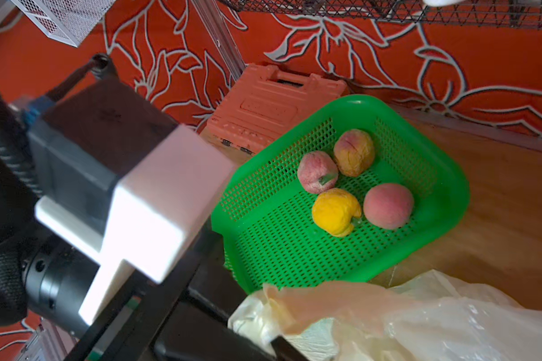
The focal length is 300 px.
1. The yellow fruit seen at (336, 210) wider than 140 millimetres? True or false?
false
2. Relative to the yellow fruit seen at (336, 210), how far left/right, up/down and forward/back is the green basket seen at (279, 251), using the camera's directions? Use millimeters. Count right and down and forward as positive.
[-75, +67, +85]
